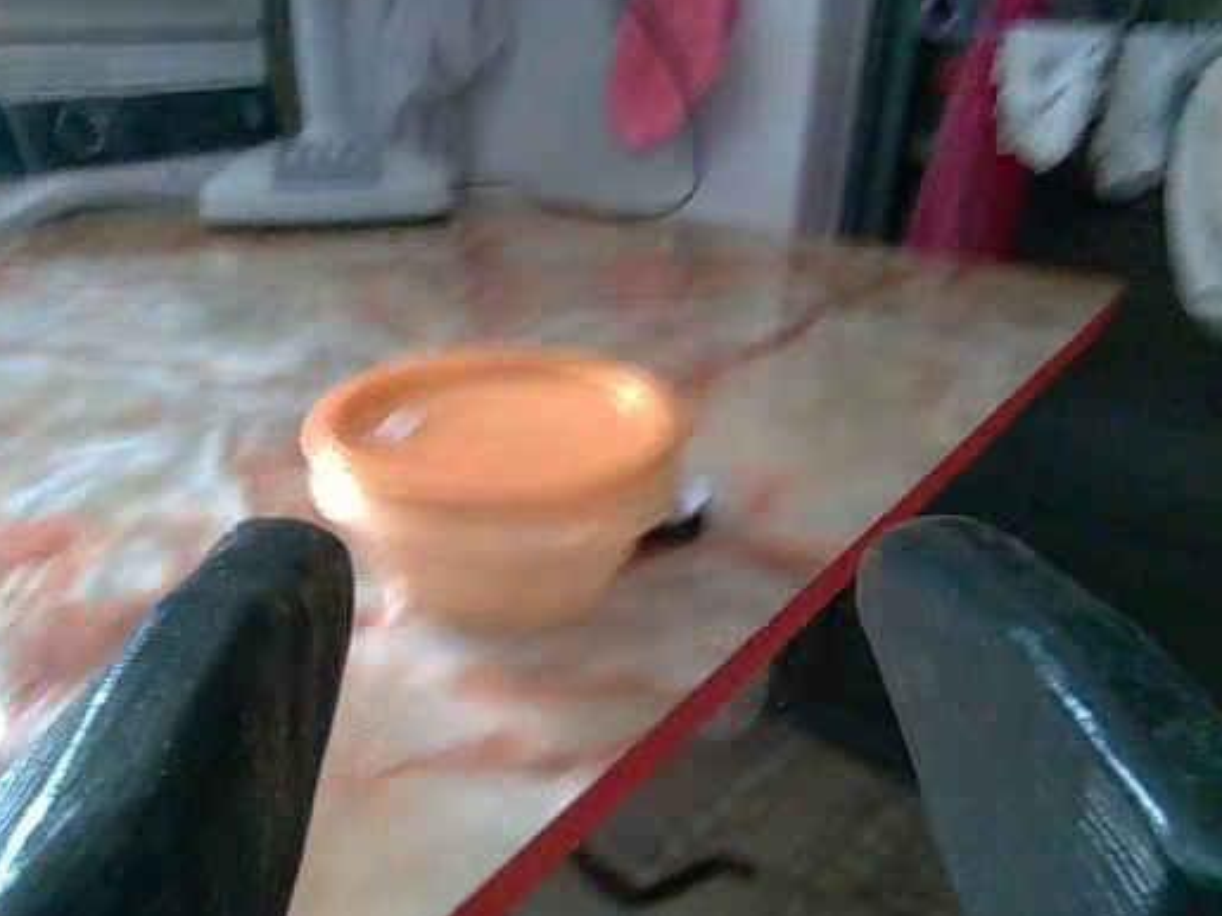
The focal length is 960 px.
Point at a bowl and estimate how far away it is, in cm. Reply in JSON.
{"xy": [497, 478], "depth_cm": 28.2}
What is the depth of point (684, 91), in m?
0.897
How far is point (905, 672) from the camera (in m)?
0.095
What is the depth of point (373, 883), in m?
0.223
